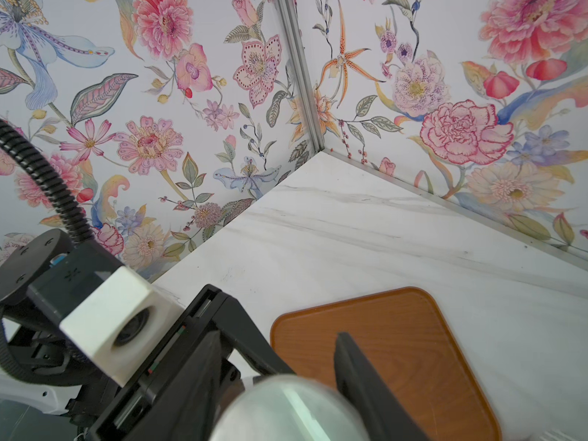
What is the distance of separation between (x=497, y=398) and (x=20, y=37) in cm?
93.4

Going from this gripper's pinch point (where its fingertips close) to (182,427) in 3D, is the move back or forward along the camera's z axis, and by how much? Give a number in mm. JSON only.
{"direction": "back", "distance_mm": 36}

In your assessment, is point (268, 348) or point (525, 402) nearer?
point (268, 348)

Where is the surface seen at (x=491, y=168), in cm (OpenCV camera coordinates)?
(37.1, -9.2, 48.9)

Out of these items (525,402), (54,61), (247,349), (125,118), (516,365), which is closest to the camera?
(247,349)

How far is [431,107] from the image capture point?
1.669 ft

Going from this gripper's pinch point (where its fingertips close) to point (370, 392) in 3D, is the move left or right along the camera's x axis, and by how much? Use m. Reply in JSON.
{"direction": "right", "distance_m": 0.026}

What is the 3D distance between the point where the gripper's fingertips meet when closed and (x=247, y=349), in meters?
0.064

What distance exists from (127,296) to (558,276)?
61.1 centimetres

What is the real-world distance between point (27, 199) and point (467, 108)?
2.972 feet

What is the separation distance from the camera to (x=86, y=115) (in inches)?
19.51

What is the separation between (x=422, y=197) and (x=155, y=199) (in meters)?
0.700

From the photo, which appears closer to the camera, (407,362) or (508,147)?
(407,362)

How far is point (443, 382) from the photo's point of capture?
390 millimetres

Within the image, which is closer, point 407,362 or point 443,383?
point 443,383

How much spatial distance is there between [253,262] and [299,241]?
13.2 cm

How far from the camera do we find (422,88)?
0.501m

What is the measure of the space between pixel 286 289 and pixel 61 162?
1.848ft

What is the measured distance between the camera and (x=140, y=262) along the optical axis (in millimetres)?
719

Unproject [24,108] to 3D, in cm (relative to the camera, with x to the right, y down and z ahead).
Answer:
(-52.4, -20.3, 43.5)

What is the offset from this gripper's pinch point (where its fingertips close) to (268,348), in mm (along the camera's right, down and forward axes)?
(-10, 26, 57)

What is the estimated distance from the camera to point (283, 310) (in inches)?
21.02

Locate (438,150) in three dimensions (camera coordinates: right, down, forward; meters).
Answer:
(0.312, -0.142, 0.555)

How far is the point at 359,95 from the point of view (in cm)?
63.8

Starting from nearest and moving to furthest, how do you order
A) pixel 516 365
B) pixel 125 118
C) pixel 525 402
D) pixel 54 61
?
1. pixel 525 402
2. pixel 516 365
3. pixel 54 61
4. pixel 125 118

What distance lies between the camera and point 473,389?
37.6 centimetres

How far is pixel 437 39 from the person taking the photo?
430 millimetres
